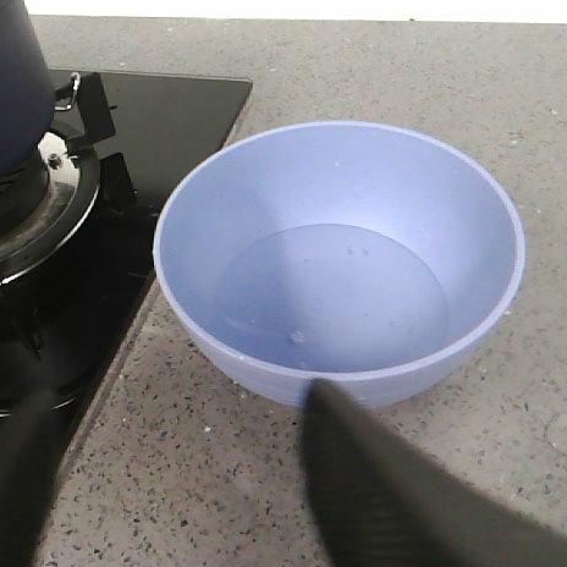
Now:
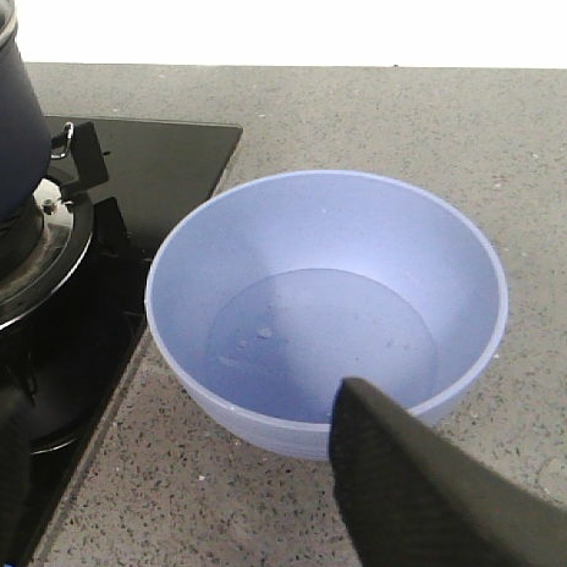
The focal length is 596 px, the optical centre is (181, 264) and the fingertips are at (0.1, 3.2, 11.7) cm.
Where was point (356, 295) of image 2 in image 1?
[367, 250]
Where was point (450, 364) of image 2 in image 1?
[460, 319]
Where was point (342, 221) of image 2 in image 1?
[355, 175]
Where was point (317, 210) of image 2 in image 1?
[329, 164]
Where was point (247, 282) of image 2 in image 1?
[256, 237]
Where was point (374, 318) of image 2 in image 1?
[385, 273]
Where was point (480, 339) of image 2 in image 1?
[493, 295]
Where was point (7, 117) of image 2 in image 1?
[9, 67]
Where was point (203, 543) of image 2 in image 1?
[208, 492]
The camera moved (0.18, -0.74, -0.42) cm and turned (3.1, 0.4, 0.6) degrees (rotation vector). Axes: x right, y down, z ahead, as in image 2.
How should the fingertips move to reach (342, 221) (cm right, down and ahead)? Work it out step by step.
Match in image 1: (355, 175)
Lens distortion: small
With the camera's turn undone = (355, 175) rotated by (-3.1, -0.4, -0.6) degrees = (349, 206)
Parallax in y = 206 - 221 = -15 px
Pixels from centre = 206 - 264 = -58 px
Depth = (focal length · move down - pixels from centre · move ahead) / parallax = (596 · (-0.74) - (-58) · (-0.42)) / (-15) = (-441.04 - 24.36) / (-15) = -465.4 / (-15) = 31.0 cm
Right of the camera = (x - centre x) · depth / focal length = (342 - 181) · 31.0 / 596 = 8.4 cm
Down from the camera = (y - centre y) · depth / focal length = (221 - 264) · 31.0 / 596 = -2.2 cm
Offset = (right, down, depth) - fingertips = (8.4, -2.2, 31.0) - (0.1, 3.2, 11.7) = (8.3, -5.4, 19.3) cm
Between the fingers? no
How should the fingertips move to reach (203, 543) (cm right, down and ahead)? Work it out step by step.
Match in image 1: (208, 492)
Lens distortion: small, but the point shifts too little to triangulate reliably
Estimated depth ≈ 25.8 cm
Right of the camera ≈ 0.9 cm
Down from the camera ≈ 11.9 cm
Offset = (right, down, depth) - fingertips = (0.9, 11.9, 25.8) - (0.1, 3.2, 11.7) = (0.8, 8.7, 14.1) cm
Between the fingers? no
